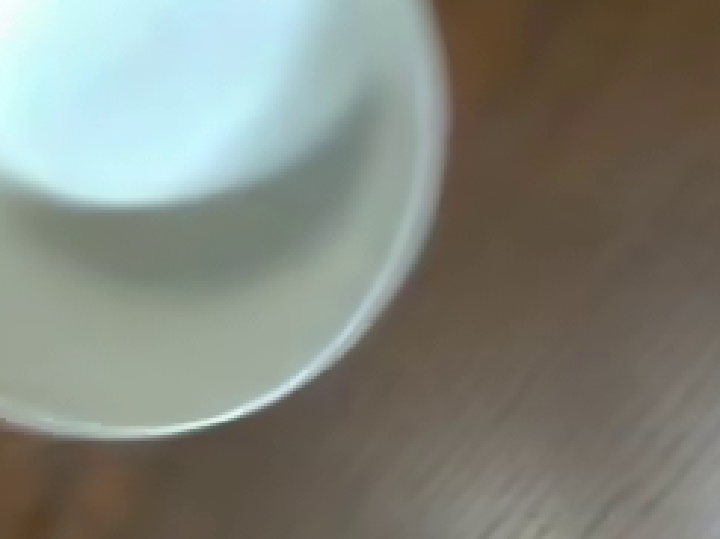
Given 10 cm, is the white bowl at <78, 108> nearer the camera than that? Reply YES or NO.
NO
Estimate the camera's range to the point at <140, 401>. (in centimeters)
I'd estimate 18 cm.
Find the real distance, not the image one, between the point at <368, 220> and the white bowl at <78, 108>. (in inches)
Around 3 in, point to point.
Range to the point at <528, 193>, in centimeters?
Maybe 20 cm.
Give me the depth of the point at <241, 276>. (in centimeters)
Roughly 20 cm.
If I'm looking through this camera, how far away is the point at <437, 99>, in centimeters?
That's 19 cm.
